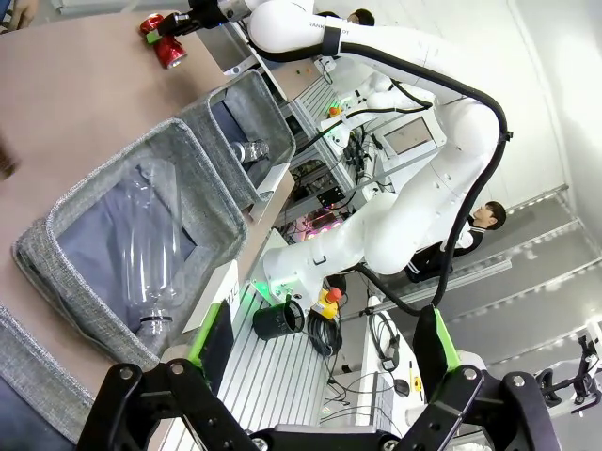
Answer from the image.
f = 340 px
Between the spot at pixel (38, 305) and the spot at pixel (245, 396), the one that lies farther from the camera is the spot at pixel (245, 396).
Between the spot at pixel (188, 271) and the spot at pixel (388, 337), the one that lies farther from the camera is the spot at pixel (388, 337).
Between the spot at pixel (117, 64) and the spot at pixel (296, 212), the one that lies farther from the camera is the spot at pixel (296, 212).
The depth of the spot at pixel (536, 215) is 315.4 centimeters.
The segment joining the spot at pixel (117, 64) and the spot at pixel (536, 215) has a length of 395.9 centimeters.
